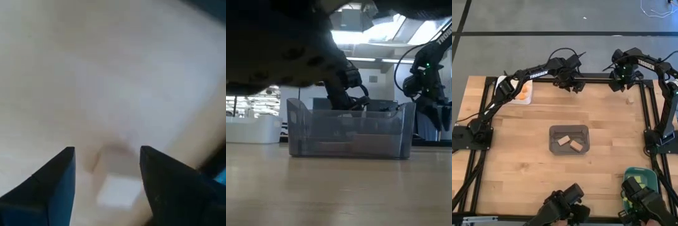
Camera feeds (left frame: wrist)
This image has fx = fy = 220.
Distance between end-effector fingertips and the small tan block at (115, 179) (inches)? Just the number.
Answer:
2.0
